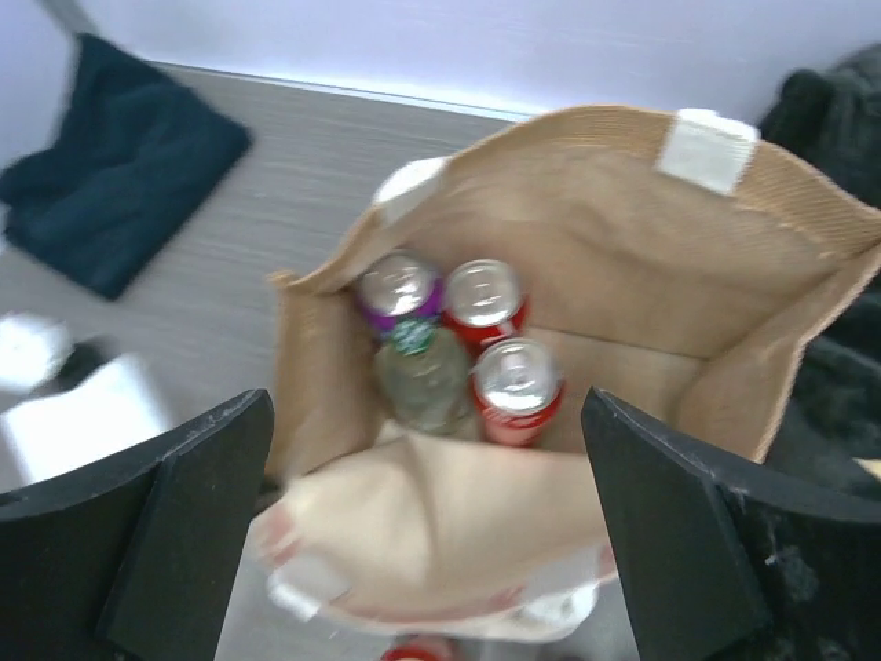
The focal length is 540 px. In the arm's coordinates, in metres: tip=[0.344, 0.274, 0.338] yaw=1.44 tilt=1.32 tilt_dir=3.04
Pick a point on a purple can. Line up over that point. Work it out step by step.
Purple can: at (401, 289)
Spot straight below the gripper: (473, 523)
Offset right in the picture ≈ -0.044 m
Offset up in the picture ≈ 0.154 m
Picture right, in the arm's axes = (cos(yaw), sin(yaw)) = (cos(1.44), sin(1.44)) = (0.130, 0.991)
Picture up, in the arm's axes = (-sin(yaw), cos(yaw)) = (-0.991, 0.130)
Move = offset right * picture right + offset up * picture up = -0.044 * (0.130, 0.991) + 0.154 * (-0.991, 0.130) = (-0.158, -0.024) m
New position = tip + move = (0.344, 0.274) + (-0.158, -0.024) = (0.186, 0.250) m
Distance to move = sqrt((-0.158)^2 + (-0.024)^2) = 0.160 m
Already lined up (within 0.02 m)? 0.160 >= 0.02, so no
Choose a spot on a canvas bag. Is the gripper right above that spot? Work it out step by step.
Canvas bag: at (661, 248)
Spot straight below the gripper: (473, 523)
Offset right in the picture ≈ 0.124 m
Offset up in the picture ≈ 0.140 m
Picture right, in the arm's axes = (cos(yaw), sin(yaw)) = (cos(1.44), sin(1.44)) = (0.130, 0.991)
Picture up, in the arm's axes = (-sin(yaw), cos(yaw)) = (-0.991, 0.130)
Move = offset right * picture right + offset up * picture up = 0.124 * (0.130, 0.991) + 0.140 * (-0.991, 0.130) = (-0.123, 0.141) m
New position = tip + move = (0.344, 0.274) + (-0.123, 0.141) = (0.221, 0.415) m
Distance to move = sqrt((-0.123)^2 + 0.141^2) = 0.187 m
Lined up (within 0.02 m)? 0.187 >= 0.02, so no
